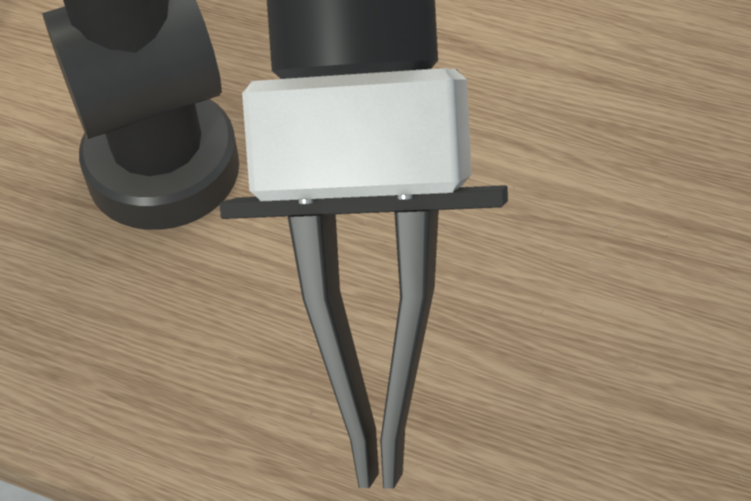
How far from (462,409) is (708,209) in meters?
0.234

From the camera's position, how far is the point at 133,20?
2.400ft

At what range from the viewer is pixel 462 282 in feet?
2.680

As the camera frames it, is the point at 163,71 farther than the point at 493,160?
No

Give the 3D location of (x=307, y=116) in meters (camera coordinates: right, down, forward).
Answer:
(-0.022, -0.044, 0.403)

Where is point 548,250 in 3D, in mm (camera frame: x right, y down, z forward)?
(118, 0, 830)

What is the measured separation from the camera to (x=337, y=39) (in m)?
0.385

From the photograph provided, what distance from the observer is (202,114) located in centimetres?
86.6

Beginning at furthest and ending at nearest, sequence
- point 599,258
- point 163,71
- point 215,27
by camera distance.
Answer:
point 215,27 > point 599,258 > point 163,71

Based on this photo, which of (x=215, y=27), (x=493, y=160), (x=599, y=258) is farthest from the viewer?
(x=215, y=27)

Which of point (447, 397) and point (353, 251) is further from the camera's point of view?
point (353, 251)

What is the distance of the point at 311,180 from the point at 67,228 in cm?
48.9

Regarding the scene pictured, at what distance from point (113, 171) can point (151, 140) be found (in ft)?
0.158

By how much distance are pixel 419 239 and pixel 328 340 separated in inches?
1.89

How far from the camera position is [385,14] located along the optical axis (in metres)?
0.386

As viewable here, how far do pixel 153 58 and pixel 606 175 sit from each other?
329 millimetres

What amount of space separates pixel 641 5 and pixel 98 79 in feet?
1.473

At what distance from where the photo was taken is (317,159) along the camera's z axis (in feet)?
1.326

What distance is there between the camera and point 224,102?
3.021 feet

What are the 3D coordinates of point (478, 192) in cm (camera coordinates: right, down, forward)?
(3.4, -1.9, 40.2)

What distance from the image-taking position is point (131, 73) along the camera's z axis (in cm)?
74.9

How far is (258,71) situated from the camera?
0.938 metres
